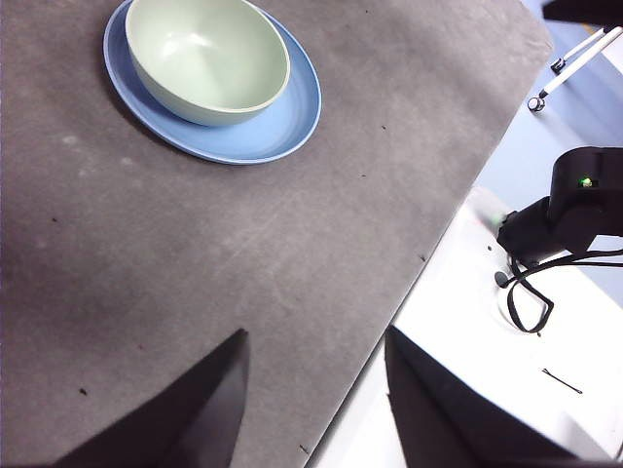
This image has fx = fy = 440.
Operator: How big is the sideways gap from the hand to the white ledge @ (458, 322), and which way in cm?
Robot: 13.9 cm right
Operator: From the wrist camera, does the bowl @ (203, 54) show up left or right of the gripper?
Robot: left
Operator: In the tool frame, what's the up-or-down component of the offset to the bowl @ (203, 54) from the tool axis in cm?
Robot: 8.4 cm up
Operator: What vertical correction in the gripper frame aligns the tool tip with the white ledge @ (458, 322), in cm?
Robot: 16.9 cm down
